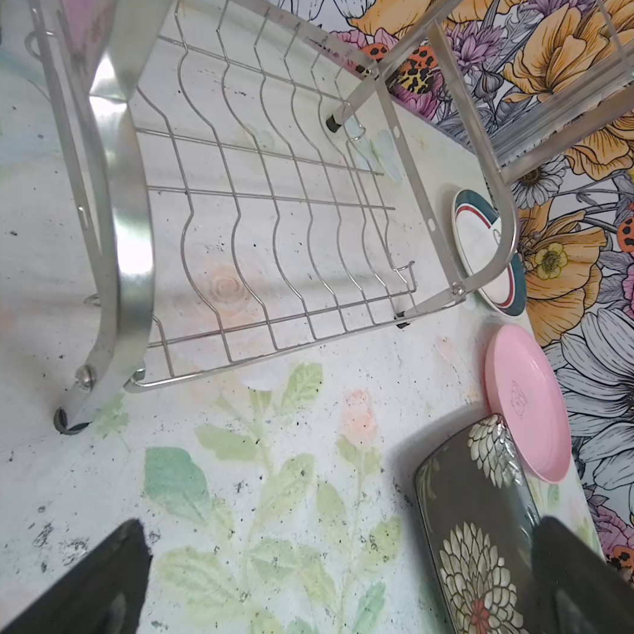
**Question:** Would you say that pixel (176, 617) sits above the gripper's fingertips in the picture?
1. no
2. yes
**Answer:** 1

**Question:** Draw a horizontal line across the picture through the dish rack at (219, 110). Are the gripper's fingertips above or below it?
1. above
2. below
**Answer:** 2

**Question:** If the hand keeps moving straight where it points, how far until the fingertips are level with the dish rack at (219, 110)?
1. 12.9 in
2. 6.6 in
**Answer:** 1

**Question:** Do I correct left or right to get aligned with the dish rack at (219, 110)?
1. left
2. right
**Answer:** 1

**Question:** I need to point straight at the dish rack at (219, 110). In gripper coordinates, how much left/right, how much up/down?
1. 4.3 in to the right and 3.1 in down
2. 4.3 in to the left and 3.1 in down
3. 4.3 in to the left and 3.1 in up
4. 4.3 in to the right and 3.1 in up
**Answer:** 3

